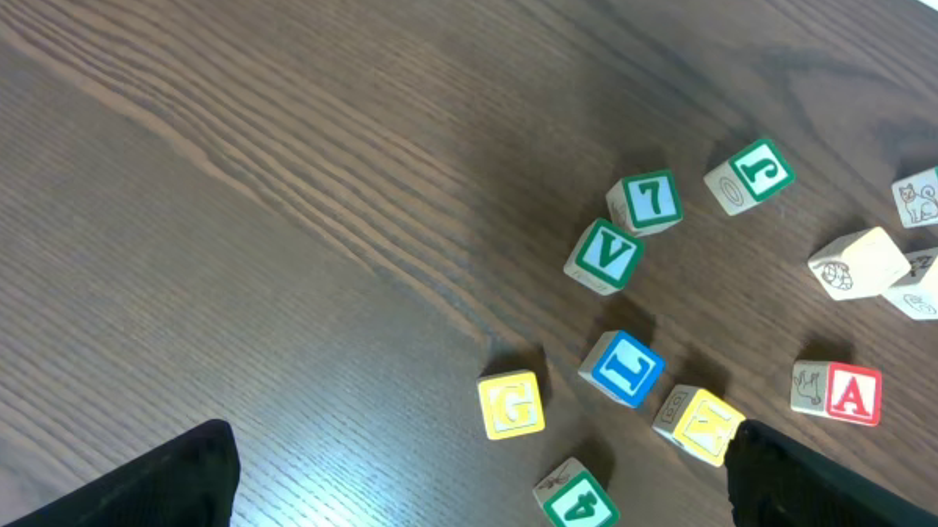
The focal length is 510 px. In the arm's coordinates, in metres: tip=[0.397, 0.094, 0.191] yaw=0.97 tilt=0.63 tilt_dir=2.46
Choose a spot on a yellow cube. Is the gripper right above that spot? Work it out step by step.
Yellow cube: at (508, 390)
Where the gripper would land: (454, 391)
Error right in the image ≈ 0.026 m
Error up in the image ≈ 0.002 m
Image right, in the arm's axes = (cos(yaw), sin(yaw)) = (cos(0.97), sin(0.97)) = (0.565, 0.825)
Image up, in the arm's axes = (-sin(yaw), cos(yaw)) = (-0.825, 0.565)
Move = error right * image right + error up * image up = 0.026 * (0.565, 0.825) + 0.002 * (-0.825, 0.565) = (0.013, 0.023) m
Goal = tip + move = (0.397, 0.094) + (0.013, 0.023) = (0.410, 0.117) m
Length of the move = sqrt(0.013^2 + 0.023^2) = 0.026 m
Lined up (within 0.02 m)? 0.026 >= 0.02, so no
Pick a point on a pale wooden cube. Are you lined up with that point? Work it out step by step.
Pale wooden cube: at (932, 293)
Where the gripper would land: (454, 391)
Error right in the image ≈ 0.262 m
Error up in the image ≈ 0.057 m
Image right, in the arm's axes = (cos(yaw), sin(yaw)) = (cos(0.97), sin(0.97)) = (0.565, 0.825)
Image up, in the arm's axes = (-sin(yaw), cos(yaw)) = (-0.825, 0.565)
Move = error right * image right + error up * image up = 0.262 * (0.565, 0.825) + 0.057 * (-0.825, 0.565) = (0.101, 0.248) m
Goal = tip + move = (0.397, 0.094) + (0.101, 0.248) = (0.498, 0.342) m
Length of the move = sqrt(0.101^2 + 0.248^2) = 0.268 m
Lined up (within 0.02 m)? 0.268 >= 0.02, so no
